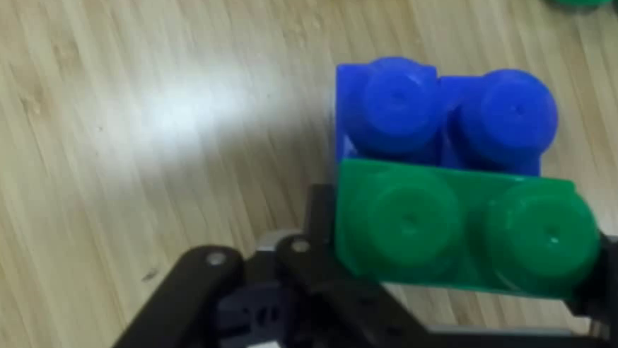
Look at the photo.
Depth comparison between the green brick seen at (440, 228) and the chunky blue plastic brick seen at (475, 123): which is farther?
Farther: the chunky blue plastic brick
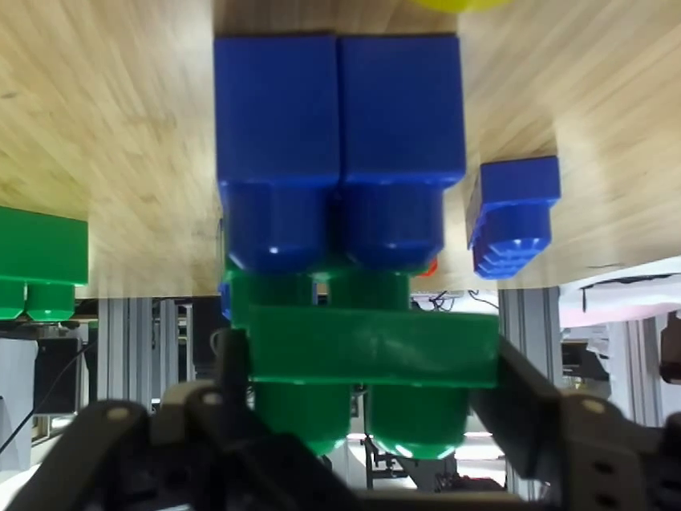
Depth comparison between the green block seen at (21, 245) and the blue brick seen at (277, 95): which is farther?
Farther: the green block
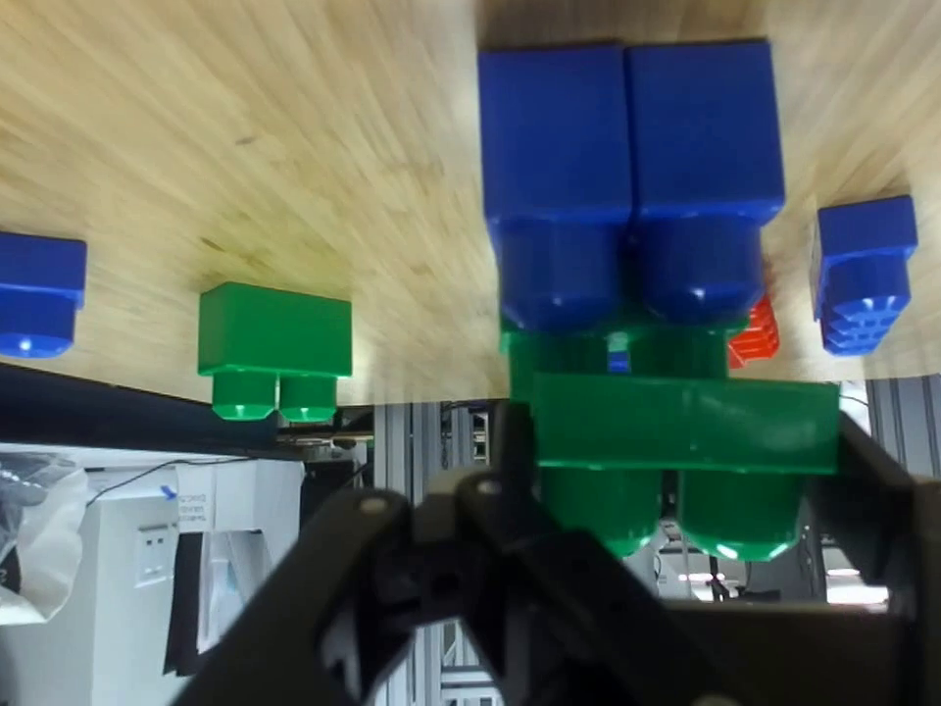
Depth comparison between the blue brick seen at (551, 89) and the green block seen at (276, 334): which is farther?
Farther: the green block
